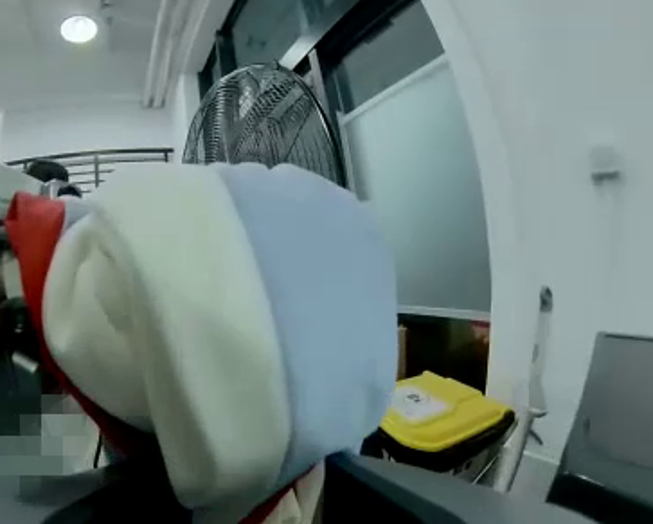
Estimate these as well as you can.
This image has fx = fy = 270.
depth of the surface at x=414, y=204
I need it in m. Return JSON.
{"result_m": 1.48}
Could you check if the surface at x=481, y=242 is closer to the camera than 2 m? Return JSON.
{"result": true}
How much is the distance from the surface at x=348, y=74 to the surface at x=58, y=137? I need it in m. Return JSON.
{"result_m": 4.82}
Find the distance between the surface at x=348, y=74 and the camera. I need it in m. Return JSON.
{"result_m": 1.84}
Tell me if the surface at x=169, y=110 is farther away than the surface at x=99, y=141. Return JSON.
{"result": true}
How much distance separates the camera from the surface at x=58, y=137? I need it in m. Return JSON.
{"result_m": 3.19}
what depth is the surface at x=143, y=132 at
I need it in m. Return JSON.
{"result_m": 4.23}
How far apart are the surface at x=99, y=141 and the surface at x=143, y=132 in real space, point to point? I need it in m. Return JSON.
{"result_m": 0.81}
